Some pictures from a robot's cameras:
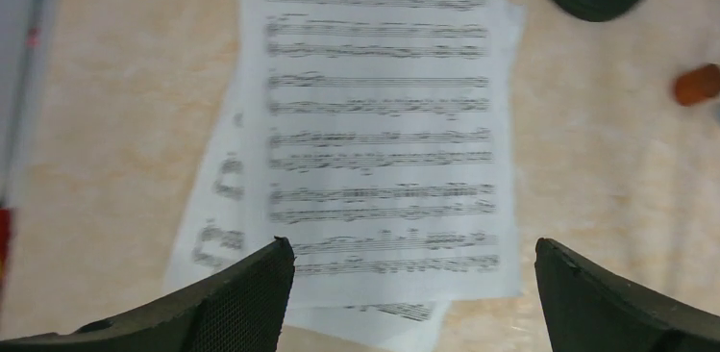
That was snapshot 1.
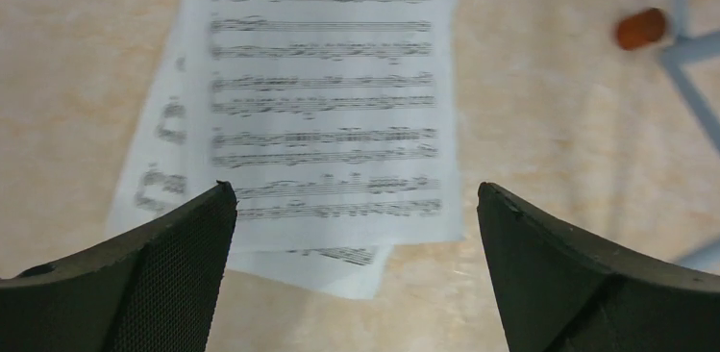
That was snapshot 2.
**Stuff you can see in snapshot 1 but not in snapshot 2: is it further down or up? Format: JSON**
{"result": "up"}

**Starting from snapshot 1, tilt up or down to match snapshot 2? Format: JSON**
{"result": "down"}

